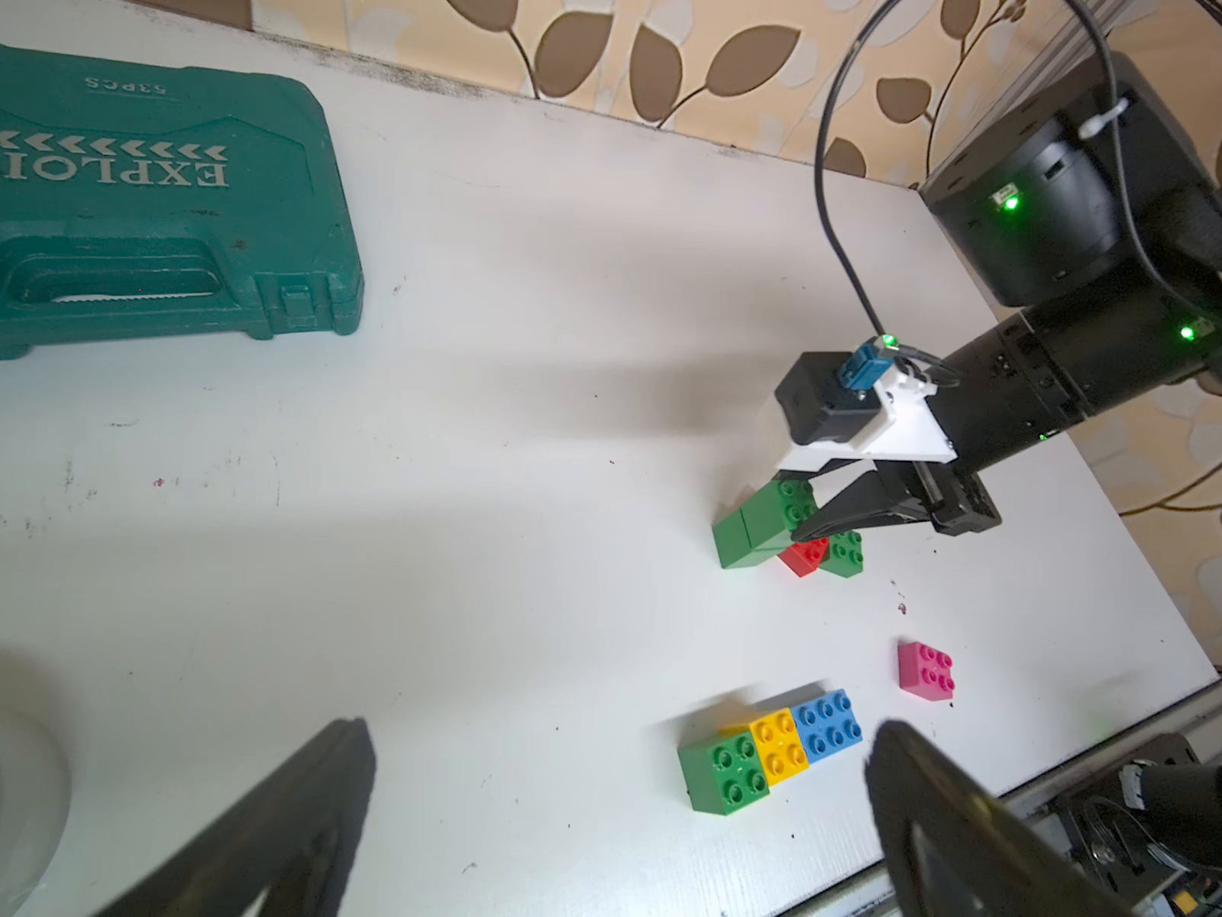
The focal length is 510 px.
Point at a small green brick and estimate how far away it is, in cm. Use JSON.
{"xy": [737, 555], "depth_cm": 36.6}
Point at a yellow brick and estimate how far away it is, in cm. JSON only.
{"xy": [783, 756], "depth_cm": 29.4}
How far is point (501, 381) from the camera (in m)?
0.386
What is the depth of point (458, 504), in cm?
33.3
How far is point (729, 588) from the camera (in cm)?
37.5
